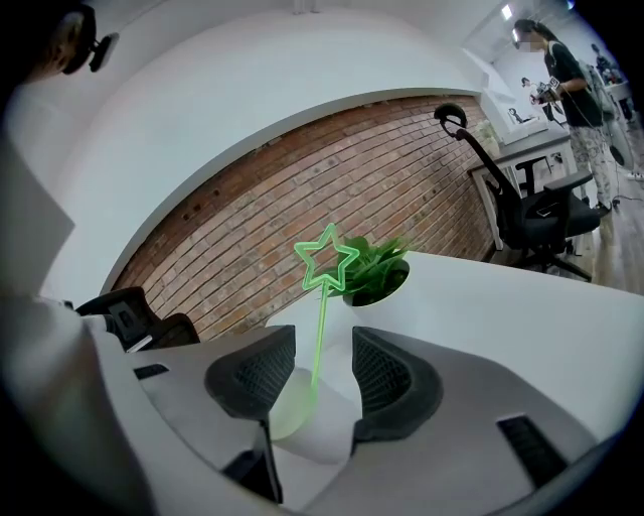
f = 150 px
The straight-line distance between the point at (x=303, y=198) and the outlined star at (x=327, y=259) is 30.3 cm.
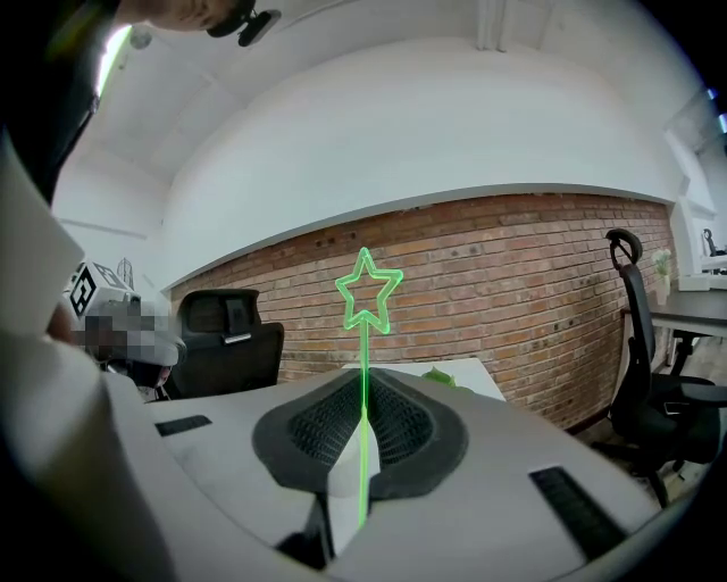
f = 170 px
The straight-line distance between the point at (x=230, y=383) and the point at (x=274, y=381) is 23.5 cm.
